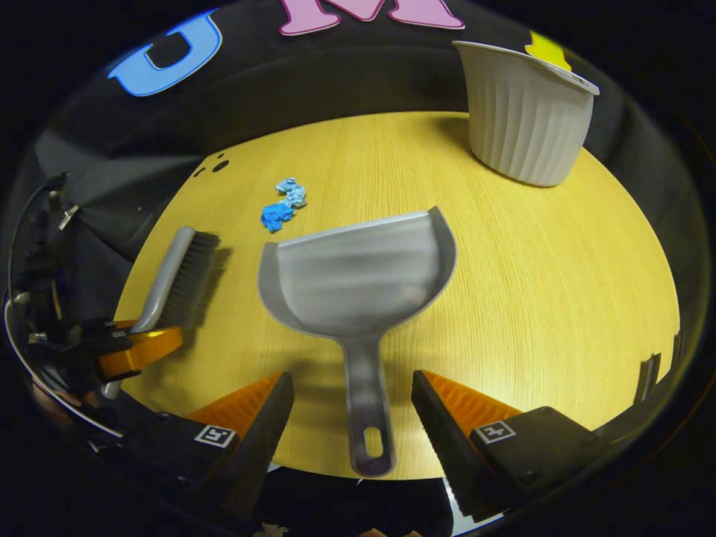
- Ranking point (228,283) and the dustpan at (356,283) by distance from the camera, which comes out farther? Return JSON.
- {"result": "point (228,283)"}
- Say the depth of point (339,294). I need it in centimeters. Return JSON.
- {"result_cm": 24}
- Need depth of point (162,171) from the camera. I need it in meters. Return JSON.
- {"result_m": 0.49}
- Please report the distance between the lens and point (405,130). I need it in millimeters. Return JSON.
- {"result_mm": 411}
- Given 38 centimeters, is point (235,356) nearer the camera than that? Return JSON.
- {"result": true}
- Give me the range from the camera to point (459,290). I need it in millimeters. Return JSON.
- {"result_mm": 222}
